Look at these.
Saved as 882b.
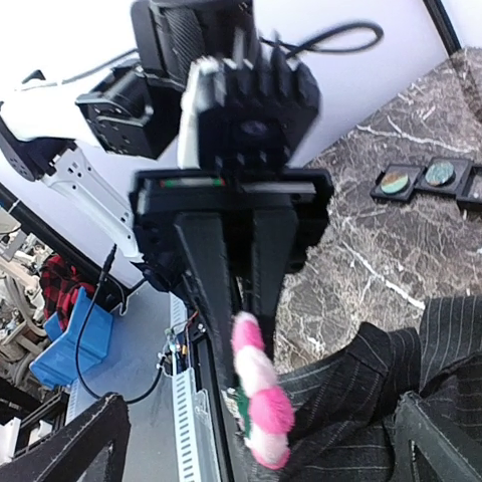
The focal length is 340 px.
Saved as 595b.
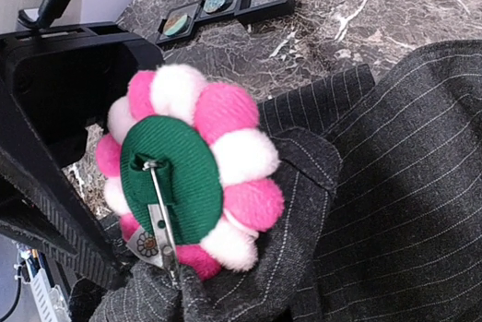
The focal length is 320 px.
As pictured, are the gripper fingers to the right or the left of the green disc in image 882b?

Left

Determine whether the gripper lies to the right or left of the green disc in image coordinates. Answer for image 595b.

Right

